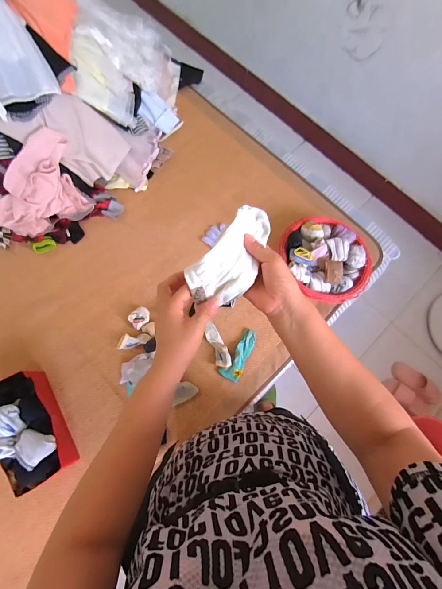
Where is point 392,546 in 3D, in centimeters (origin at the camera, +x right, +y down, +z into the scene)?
(11.5, 16.9, 19.0)

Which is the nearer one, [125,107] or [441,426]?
[125,107]

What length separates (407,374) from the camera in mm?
1253

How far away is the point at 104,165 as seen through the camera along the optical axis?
3.103 ft

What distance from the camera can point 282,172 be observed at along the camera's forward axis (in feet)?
3.308

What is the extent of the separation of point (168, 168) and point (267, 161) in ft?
1.172

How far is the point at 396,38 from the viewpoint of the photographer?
3.385ft

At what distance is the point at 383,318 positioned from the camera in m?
1.369

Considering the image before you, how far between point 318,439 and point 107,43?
4.153 feet

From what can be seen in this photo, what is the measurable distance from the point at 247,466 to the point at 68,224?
3.015ft

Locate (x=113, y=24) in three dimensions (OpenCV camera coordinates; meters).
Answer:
(-0.368, -0.925, 0.972)

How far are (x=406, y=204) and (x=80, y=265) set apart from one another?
1.576 meters

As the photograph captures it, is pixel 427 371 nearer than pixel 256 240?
No

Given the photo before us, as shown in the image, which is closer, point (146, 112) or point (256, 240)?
point (256, 240)

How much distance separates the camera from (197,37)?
5.619 ft

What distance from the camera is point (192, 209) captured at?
1.005m

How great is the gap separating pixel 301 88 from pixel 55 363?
1680 mm

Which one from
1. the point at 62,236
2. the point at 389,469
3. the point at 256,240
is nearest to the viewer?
the point at 389,469

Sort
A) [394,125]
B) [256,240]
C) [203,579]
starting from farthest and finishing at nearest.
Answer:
[394,125], [256,240], [203,579]

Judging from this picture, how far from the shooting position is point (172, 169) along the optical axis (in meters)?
1.027

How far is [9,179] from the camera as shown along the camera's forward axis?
0.876 m

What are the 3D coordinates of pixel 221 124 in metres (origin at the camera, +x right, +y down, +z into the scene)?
(0.002, -0.635, 1.057)

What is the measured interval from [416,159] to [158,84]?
3.824 ft
